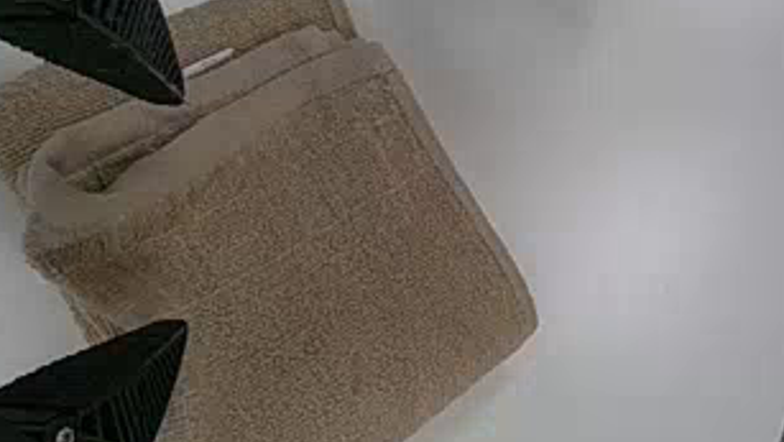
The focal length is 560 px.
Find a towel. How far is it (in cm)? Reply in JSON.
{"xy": [315, 249], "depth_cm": 24.7}
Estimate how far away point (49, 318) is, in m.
0.23
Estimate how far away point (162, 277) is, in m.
0.22
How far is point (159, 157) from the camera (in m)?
0.23
